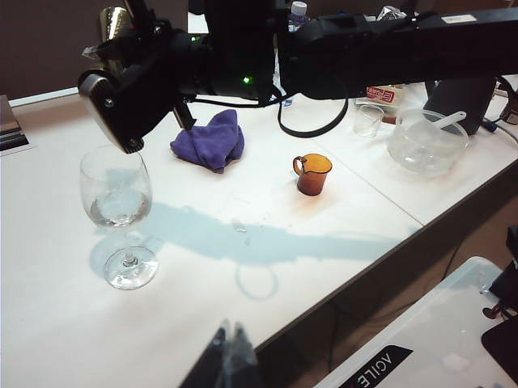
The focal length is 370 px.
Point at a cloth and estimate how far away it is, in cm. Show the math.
Position in the image: (210, 140)
Edge pixels: (183, 160), (241, 132)
Size in the image = √((241 - 183)² + (160 - 132)²) = 64 px
Physical size ≈ 13.1 cm
Distance from the camera = focal length · physical size / size in the image = 370 · 13.1 / 64 = 75.7 cm
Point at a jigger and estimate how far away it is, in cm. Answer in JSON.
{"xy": [114, 24], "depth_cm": 35.6}
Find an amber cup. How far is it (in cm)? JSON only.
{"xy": [314, 174], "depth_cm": 66.8}
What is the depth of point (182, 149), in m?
0.73
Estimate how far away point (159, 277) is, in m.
0.54
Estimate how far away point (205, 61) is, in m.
0.34
